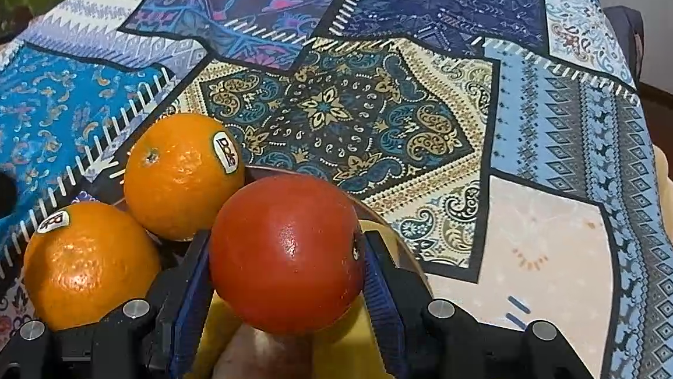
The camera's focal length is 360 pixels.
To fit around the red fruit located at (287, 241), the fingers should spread 4.4cm.
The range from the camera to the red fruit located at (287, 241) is 9.2cm.
